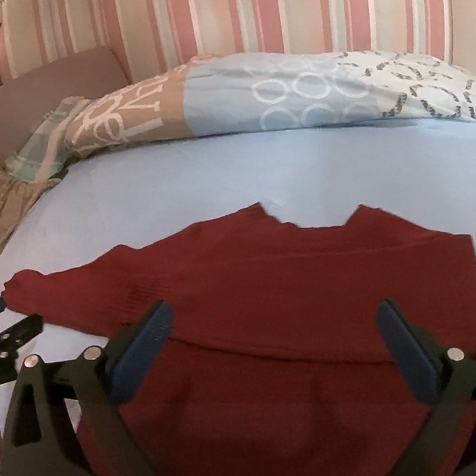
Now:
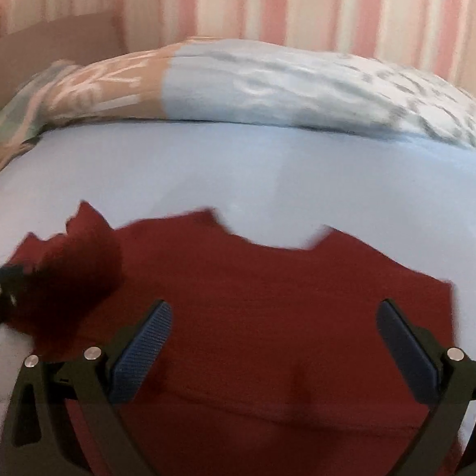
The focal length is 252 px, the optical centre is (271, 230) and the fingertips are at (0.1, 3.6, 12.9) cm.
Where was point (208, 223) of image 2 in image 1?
[258, 217]
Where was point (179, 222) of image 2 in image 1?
[231, 220]
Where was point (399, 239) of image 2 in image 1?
[422, 208]
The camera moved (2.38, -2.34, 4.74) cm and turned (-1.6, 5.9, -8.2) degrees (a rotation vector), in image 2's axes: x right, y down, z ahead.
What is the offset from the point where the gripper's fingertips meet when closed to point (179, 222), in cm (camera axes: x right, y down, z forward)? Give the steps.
Match in image 1: (231, 220)
Lens distortion: too large to triangulate
Estimated depth ~ 27.6 cm
Right of the camera ~ -10.6 cm
Down from the camera ~ -0.9 cm
Offset = (right, down, depth) - fingertips = (-10.6, -0.9, 27.6) - (0.1, 3.6, 12.9) = (-10.7, -4.5, 14.7) cm
If I closed now, would that point be between the fingertips? no
